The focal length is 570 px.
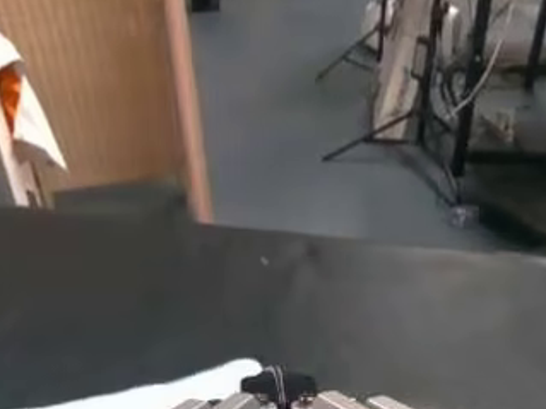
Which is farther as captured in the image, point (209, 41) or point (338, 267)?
point (209, 41)

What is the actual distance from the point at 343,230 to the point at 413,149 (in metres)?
0.691

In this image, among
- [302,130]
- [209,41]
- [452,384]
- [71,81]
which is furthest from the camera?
[209,41]

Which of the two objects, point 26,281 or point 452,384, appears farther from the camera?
point 26,281

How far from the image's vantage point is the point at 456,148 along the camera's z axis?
208.1cm

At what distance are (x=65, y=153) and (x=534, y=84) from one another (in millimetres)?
2383

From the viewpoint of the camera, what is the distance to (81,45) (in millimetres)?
1702

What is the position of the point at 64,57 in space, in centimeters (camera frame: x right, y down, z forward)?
(-62.8, -43.9, 170.0)

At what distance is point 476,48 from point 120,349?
5.964 feet

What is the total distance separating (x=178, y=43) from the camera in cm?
134.1

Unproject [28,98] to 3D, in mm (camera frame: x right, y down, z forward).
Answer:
(-483, -208, 1106)

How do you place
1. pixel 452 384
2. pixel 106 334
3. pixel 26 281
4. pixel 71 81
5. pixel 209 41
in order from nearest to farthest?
pixel 452 384, pixel 106 334, pixel 26 281, pixel 71 81, pixel 209 41

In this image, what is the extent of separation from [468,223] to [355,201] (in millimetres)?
391

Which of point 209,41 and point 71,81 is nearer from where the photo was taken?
point 71,81

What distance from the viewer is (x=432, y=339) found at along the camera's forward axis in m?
0.314

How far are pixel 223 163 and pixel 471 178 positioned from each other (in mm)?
968

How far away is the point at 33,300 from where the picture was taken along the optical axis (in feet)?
1.160

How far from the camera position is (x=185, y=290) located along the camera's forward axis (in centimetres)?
35.8

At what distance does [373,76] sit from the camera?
10.489ft

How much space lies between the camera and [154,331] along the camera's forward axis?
12.87 inches

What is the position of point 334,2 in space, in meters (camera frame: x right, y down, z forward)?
(0.489, -1.611, 4.680)

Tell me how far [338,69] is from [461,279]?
3073 mm

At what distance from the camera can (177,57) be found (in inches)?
53.90
